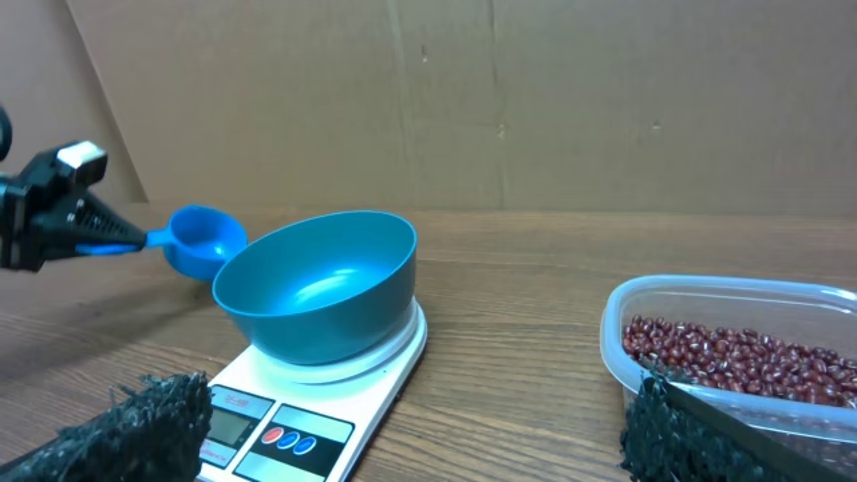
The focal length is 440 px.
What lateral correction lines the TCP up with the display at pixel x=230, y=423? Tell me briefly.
About 144 mm left.
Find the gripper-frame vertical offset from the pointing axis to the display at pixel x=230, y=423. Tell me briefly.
It's 184 mm down.
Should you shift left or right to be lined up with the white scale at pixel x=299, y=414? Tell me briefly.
Left, as far as I can tell.
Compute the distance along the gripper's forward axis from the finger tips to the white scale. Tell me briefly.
158 mm ahead.
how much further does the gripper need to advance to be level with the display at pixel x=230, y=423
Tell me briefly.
159 mm along the approach axis.
